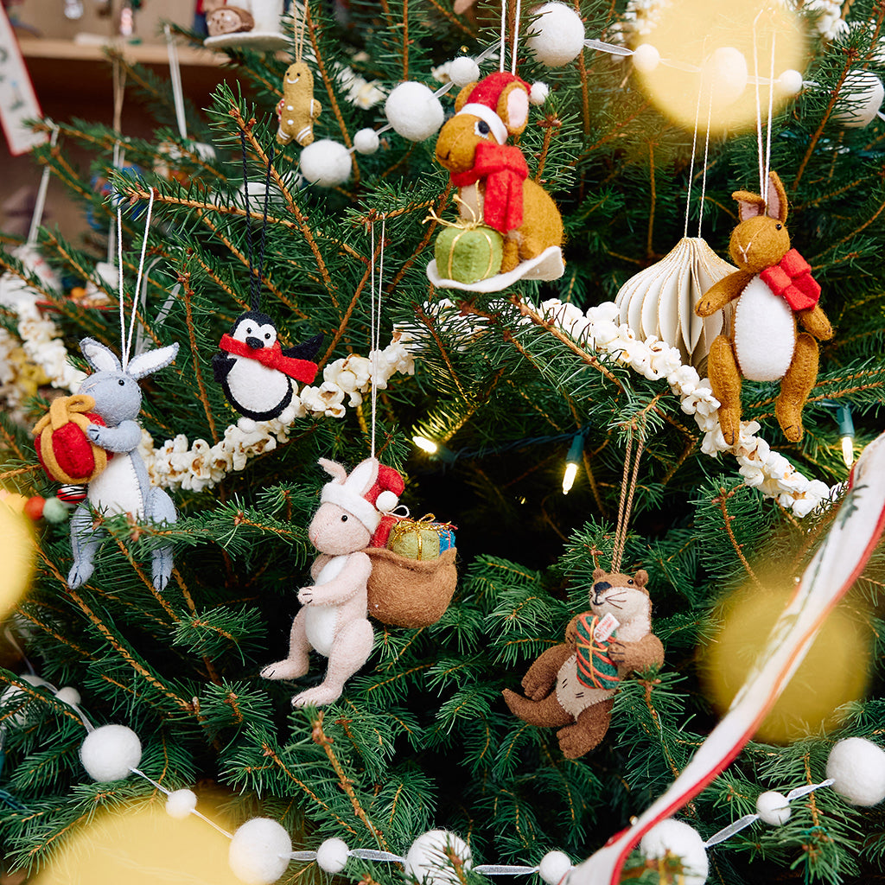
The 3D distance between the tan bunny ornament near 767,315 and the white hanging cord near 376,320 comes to 20.1 cm.
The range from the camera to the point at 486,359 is 55.3 cm.
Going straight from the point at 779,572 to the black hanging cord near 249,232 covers 31.5 cm.
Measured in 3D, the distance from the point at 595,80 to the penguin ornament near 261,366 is 26.8 cm.
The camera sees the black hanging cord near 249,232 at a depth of 53.1 cm.
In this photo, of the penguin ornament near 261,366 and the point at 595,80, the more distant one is the point at 595,80.
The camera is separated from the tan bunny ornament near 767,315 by 50.5 cm.
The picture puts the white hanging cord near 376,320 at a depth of 56.8 cm.
